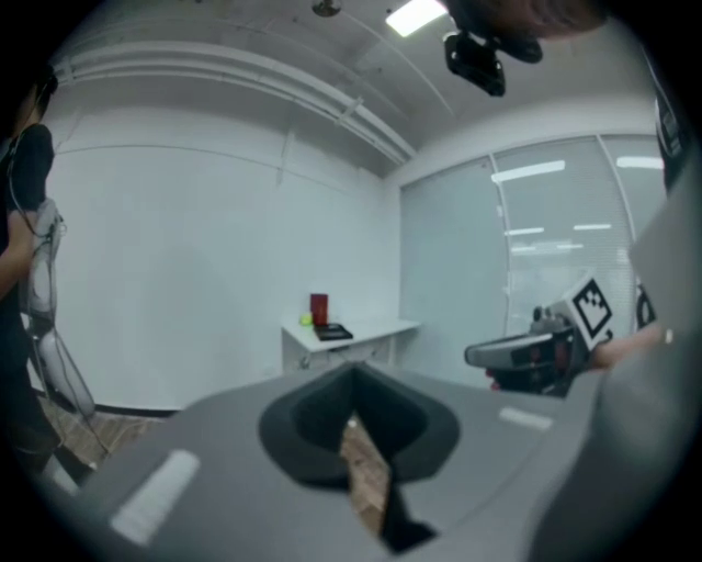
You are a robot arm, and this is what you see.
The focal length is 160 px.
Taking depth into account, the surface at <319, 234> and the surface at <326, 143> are 1.1 m apart.
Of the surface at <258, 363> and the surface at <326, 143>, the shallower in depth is the surface at <258, 363>.
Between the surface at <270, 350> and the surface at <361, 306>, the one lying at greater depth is the surface at <361, 306>.
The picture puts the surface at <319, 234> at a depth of 1.5 m.
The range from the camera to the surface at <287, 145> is 1.3 m.
